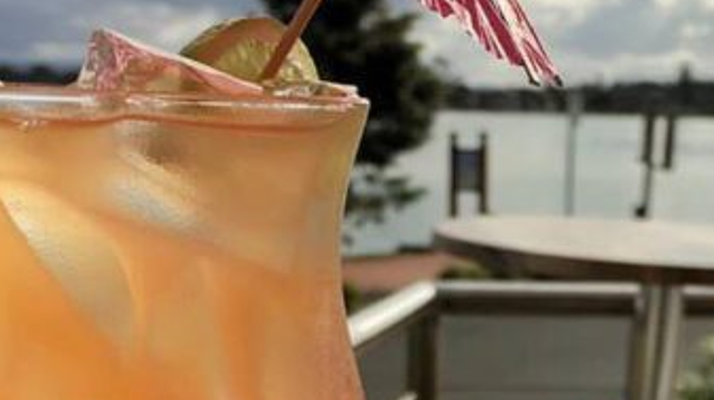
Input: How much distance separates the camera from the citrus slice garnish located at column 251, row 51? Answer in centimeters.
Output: 41.5 centimetres
